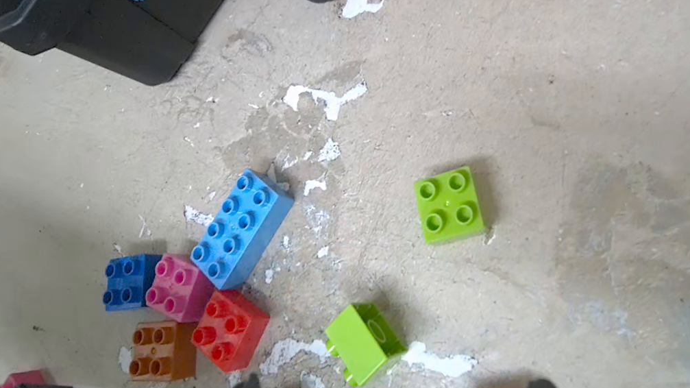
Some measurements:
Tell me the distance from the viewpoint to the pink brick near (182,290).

11.3 in

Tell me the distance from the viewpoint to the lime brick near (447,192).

9.6 in

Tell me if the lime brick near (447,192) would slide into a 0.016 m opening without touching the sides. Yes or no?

no

